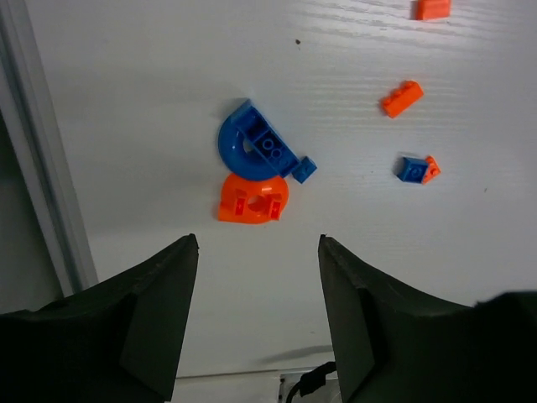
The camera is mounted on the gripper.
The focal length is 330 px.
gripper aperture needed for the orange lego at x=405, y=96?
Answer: 14 mm
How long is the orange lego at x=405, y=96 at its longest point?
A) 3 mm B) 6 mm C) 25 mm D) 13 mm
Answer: C
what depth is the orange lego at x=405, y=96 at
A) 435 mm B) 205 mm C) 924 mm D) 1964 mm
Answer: B
